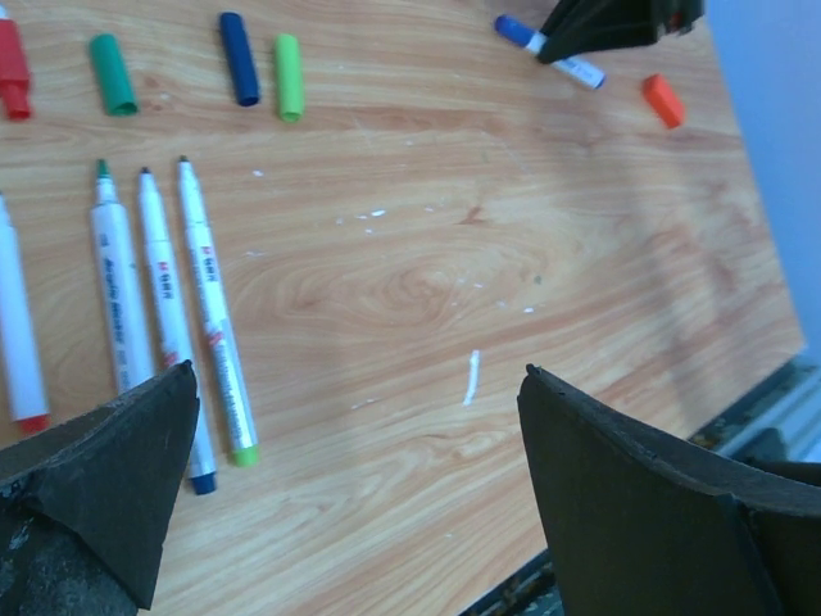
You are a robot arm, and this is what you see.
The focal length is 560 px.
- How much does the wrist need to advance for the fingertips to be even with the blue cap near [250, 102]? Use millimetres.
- roughly 161 millimetres
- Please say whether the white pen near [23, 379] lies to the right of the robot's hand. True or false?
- false
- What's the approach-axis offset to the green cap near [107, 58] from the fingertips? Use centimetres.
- roughly 13.6 centimetres
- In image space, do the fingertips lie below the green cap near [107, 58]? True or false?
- true
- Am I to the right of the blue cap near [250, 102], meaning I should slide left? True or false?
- true
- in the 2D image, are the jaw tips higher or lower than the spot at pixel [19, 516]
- higher
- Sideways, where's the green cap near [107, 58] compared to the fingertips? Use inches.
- 4.0 inches left
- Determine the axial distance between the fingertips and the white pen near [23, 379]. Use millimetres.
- roughly 18 millimetres
